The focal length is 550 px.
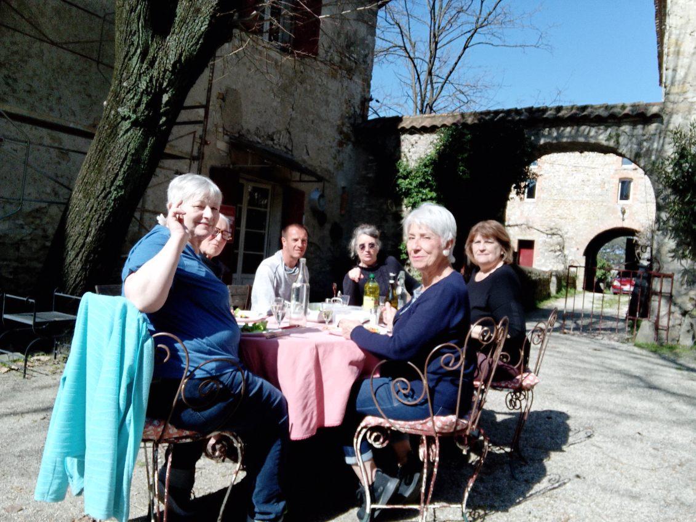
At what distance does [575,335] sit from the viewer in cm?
936

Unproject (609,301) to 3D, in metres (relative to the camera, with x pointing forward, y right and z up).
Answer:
(19.61, 9.34, -1.46)

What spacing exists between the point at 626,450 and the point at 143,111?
4.84 m

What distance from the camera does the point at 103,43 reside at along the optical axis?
6879mm

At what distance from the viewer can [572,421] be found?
4406mm

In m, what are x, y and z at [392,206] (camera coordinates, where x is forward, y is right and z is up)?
(11.09, 0.91, 1.10)

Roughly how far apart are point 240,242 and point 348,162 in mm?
3292

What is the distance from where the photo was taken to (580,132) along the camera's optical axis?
9.37 metres

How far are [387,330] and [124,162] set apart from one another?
137 inches

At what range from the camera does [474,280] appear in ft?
12.0

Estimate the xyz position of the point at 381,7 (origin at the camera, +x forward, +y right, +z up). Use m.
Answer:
(10.41, 0.63, 4.80)

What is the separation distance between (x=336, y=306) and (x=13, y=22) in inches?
199

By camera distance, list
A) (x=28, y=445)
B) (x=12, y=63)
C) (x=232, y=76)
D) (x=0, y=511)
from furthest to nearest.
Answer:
1. (x=232, y=76)
2. (x=12, y=63)
3. (x=28, y=445)
4. (x=0, y=511)

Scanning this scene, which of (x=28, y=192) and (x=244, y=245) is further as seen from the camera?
(x=244, y=245)

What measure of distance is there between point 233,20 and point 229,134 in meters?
3.66

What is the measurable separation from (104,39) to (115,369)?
21.0 feet

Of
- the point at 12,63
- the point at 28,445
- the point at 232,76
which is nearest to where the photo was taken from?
the point at 28,445

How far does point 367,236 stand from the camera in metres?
4.83

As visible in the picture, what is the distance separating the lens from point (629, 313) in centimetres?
968

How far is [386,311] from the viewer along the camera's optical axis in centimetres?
310

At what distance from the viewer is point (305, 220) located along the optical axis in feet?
33.6

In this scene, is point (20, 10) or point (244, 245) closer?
point (20, 10)

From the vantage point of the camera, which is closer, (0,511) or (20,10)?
(0,511)
